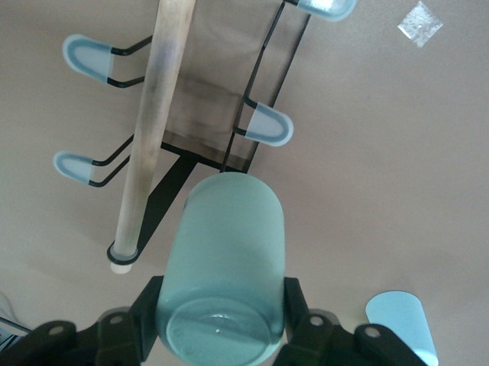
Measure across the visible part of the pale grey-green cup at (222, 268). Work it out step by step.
Real size ≈ 5.7 cm
Edges: (166, 268), (284, 270)
Size in pixels = √((284 − 166)² + (270 − 268)²) = 118 px
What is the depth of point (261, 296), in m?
0.12
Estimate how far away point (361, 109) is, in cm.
29.6
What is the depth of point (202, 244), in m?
0.14
